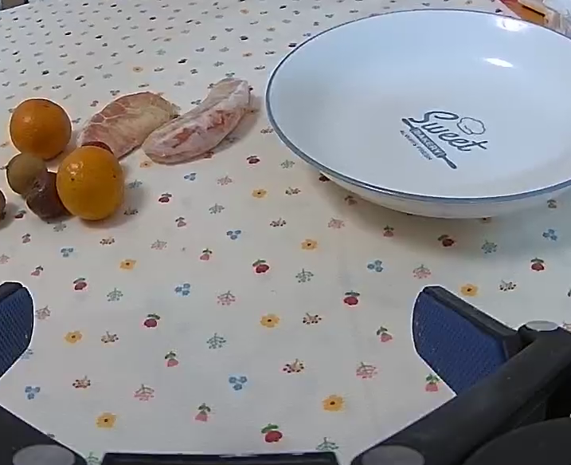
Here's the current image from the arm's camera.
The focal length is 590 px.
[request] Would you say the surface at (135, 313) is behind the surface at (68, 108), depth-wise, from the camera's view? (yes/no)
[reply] No.
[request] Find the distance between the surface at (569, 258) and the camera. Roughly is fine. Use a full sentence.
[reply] The scene depth at the surface at (569, 258) is 26cm.
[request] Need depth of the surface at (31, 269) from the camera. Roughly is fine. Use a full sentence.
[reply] The z-distance from the camera to the surface at (31, 269) is 29cm.
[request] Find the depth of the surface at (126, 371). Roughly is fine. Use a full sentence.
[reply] In camera coordinates, the surface at (126, 371) has a depth of 24cm.
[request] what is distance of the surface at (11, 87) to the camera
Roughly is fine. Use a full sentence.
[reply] The depth of the surface at (11, 87) is 46cm.
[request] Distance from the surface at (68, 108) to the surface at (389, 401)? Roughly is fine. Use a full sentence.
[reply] The straight-line distance between the surface at (389, 401) and the surface at (68, 108) is 32cm.
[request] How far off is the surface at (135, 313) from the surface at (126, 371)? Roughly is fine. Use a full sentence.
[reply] From the surface at (126, 371) to the surface at (135, 313) it is 3cm.
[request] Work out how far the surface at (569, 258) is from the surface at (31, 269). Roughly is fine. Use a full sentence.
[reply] The Euclidean distance from the surface at (569, 258) to the surface at (31, 269) measures 27cm.
